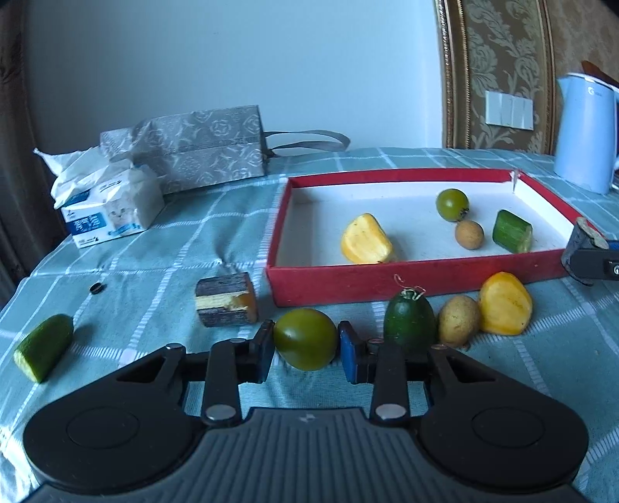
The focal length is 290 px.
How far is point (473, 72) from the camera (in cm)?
51.1
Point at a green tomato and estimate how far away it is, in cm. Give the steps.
Location: (304, 334)
Endpoints: (280, 354), (333, 323)
Apparent span = √((333 − 280)² + (354 − 323)²) = 61 px
Real span ≈ 3.0 cm
Depth = focal length × real span ÷ apparent span = 290 × 3.0 ÷ 61 = 14.3 cm
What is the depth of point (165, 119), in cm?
38.8
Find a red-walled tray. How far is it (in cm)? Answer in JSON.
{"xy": [308, 271], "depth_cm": 18.0}
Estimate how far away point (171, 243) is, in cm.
30.1
